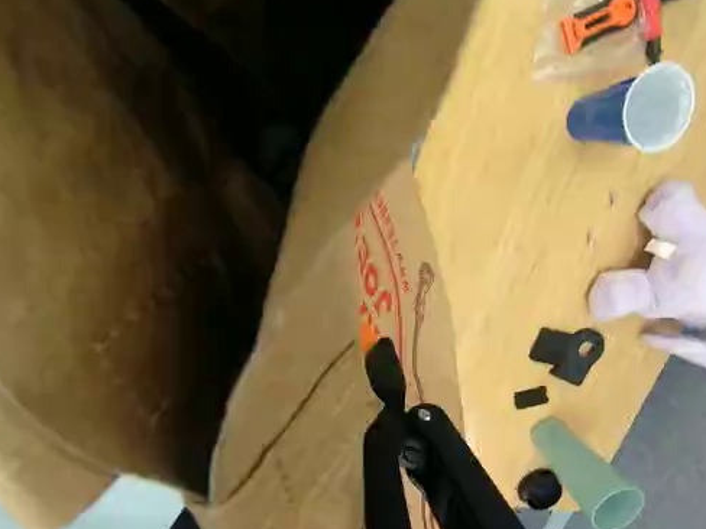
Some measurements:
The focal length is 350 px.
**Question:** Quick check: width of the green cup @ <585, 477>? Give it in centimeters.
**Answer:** I'd estimate 7.7 centimeters.

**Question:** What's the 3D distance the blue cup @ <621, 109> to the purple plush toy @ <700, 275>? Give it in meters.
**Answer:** I get 0.262 meters.

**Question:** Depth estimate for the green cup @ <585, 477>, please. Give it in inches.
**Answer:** 20.9 inches from the camera.

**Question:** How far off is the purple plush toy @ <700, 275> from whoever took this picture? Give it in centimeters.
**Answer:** 45.8 centimeters, roughly.

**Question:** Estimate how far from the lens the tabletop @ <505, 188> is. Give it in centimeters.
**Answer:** The tabletop @ <505, 188> sits about 51.0 centimeters away.

